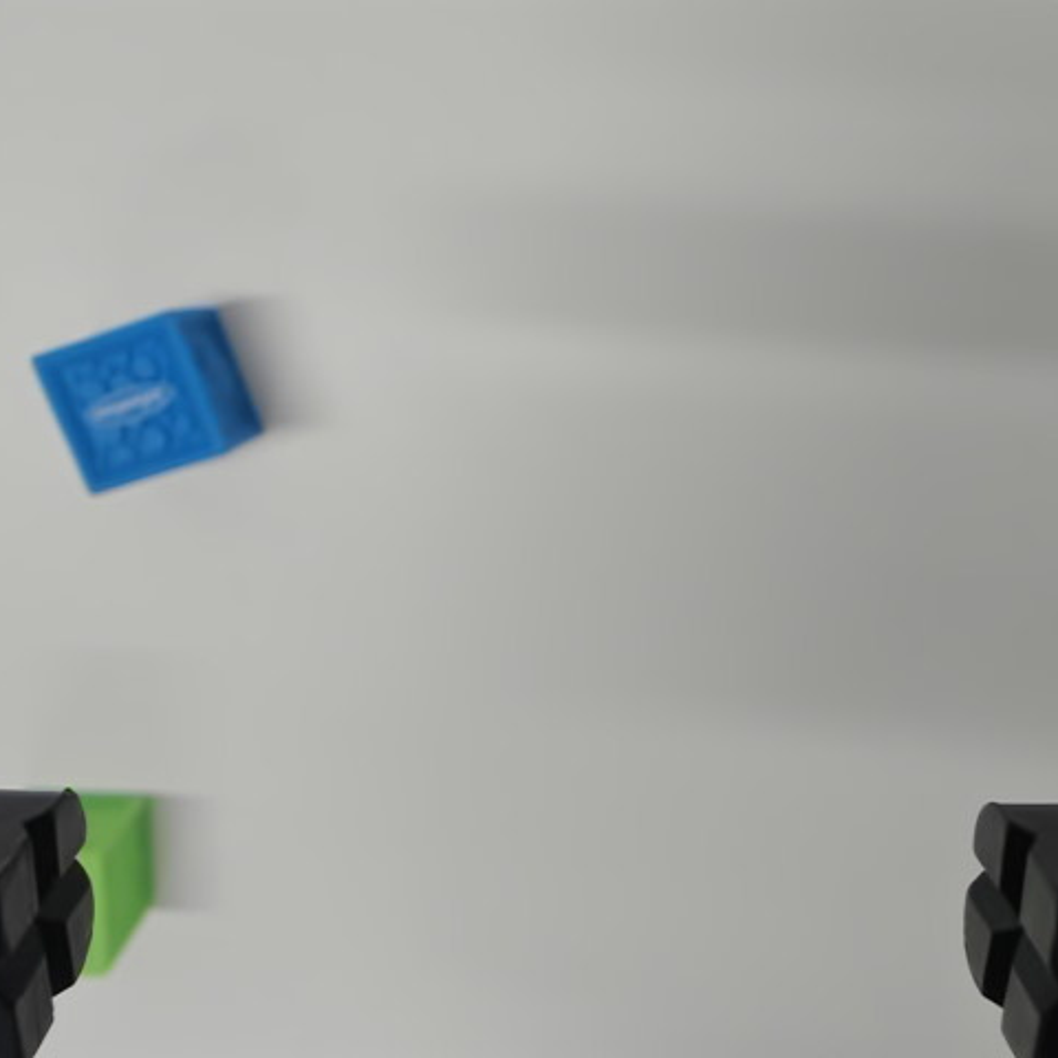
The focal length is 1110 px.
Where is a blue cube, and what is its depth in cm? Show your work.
Location: (150, 397)
Opposite edges: (62, 426), (238, 368)
Apparent size = sqrt((238 - 62)^2 + (426 - 368)^2) = 185 px
Actual size ≈ 6.8 cm
Distance = focal length * actual size / apparent size = 1110 * 6.8 / 185 = 40.8 cm
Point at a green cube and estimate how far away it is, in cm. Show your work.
Location: (117, 858)
Opposite edges: (116, 794), (116, 955)
Apparent size = 955 - 794 = 161 px
Actual size ≈ 6.5 cm
Distance = focal length * actual size / apparent size = 1110 * 6.5 / 161 = 44.8 cm
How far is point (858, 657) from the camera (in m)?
0.471
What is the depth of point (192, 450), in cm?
40.6
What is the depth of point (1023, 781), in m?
0.481
